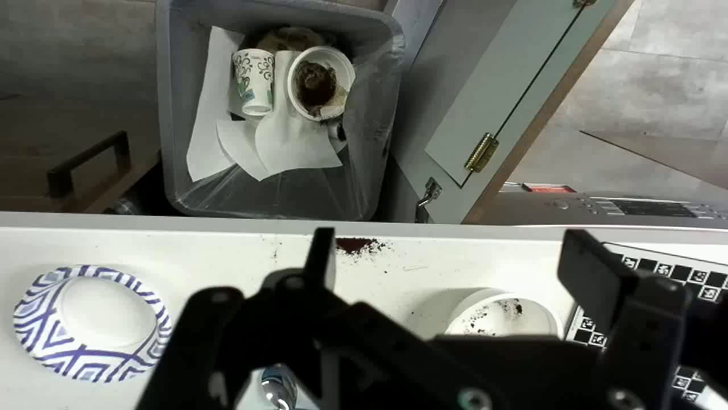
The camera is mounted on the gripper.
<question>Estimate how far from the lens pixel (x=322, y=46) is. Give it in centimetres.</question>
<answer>approximately 87.5 cm</answer>
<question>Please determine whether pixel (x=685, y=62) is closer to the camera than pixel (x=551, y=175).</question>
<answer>no</answer>
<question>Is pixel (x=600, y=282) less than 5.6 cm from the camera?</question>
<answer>no</answer>
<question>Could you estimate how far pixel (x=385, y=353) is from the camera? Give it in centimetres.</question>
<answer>approximately 8.3 cm</answer>
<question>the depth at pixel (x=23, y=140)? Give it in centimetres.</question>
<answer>approximately 75.0 cm</answer>
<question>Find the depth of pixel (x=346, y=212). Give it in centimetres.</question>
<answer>approximately 80.2 cm</answer>
